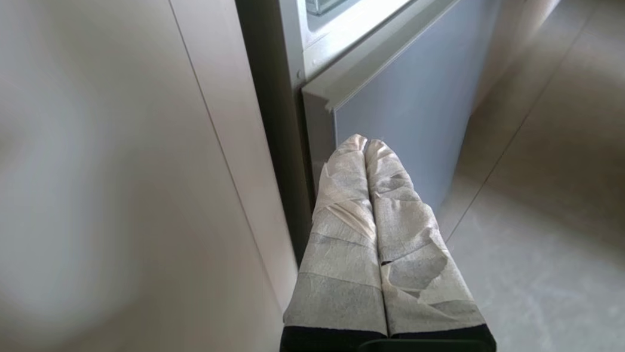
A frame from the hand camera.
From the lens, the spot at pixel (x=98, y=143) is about 30.2 centimetres away.
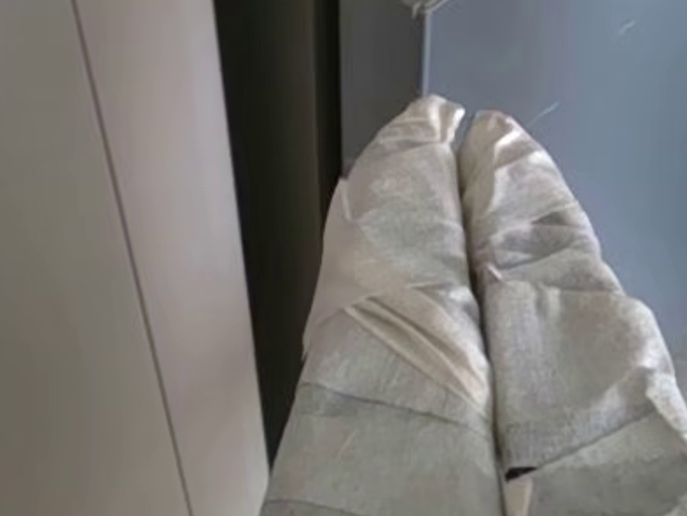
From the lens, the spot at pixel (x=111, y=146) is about 44.6 centimetres away.
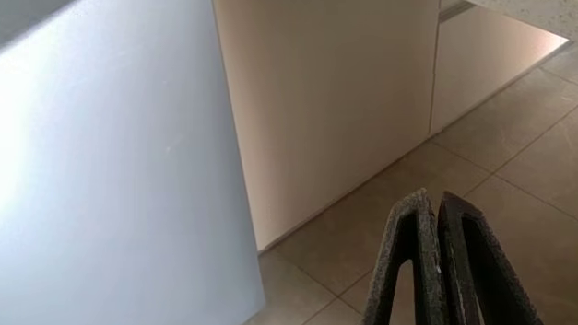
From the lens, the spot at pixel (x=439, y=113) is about 155.2 centimetres away.
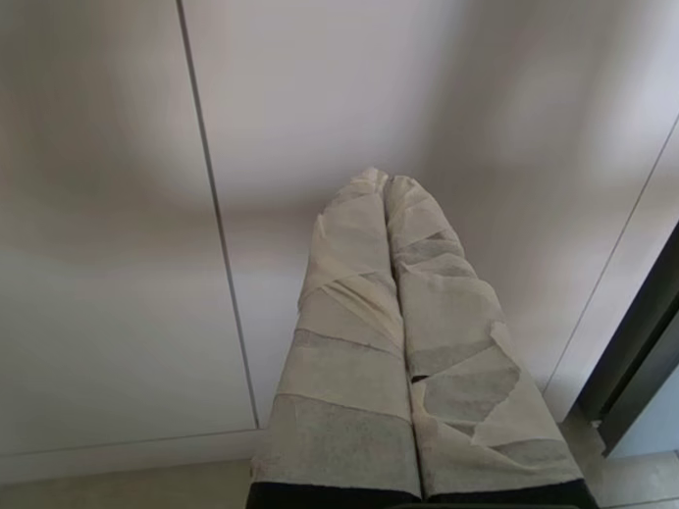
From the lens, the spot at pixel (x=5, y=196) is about 55.4 centimetres away.
